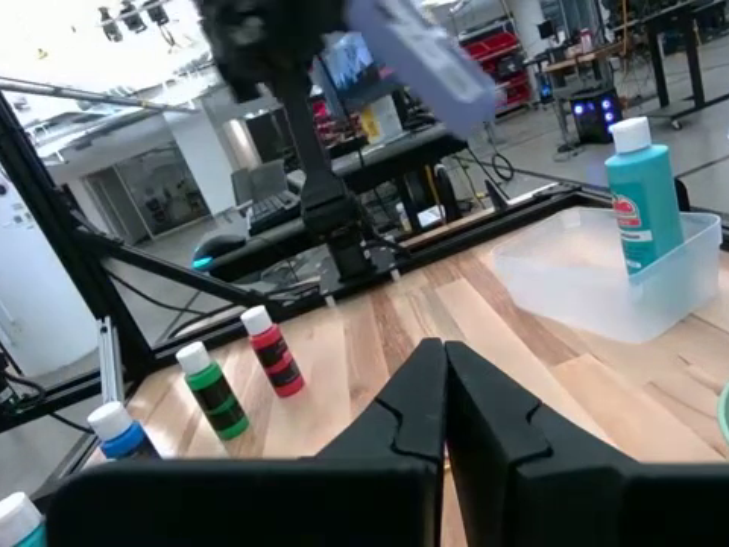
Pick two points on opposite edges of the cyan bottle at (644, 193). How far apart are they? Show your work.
True size ≈ 4.5 cm
Edges: (615, 199), (673, 188)
Size in the image = sqrt((673 - 615)^2 + (199 - 188)^2) = 59 px
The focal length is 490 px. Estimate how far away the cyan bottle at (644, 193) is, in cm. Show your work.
Distance = focal length * true size / size in the image = 490 * 4.5 / 59 = 37.4 cm
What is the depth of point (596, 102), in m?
4.687
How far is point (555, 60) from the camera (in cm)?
471.9
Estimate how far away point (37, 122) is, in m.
3.969
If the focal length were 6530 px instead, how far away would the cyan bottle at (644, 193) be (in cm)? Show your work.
Distance = focal length * true size / size in the image = 6530 * 4.5 / 59 = 498.1 cm
